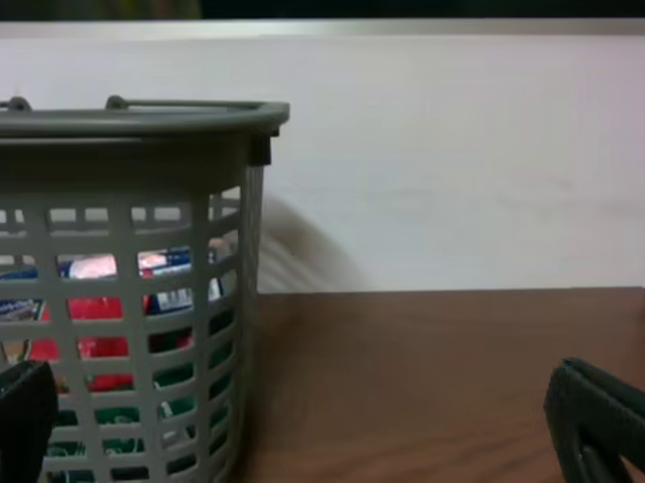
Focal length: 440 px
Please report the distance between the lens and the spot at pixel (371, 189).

0.617 m

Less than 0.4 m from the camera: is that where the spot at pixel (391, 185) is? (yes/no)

No

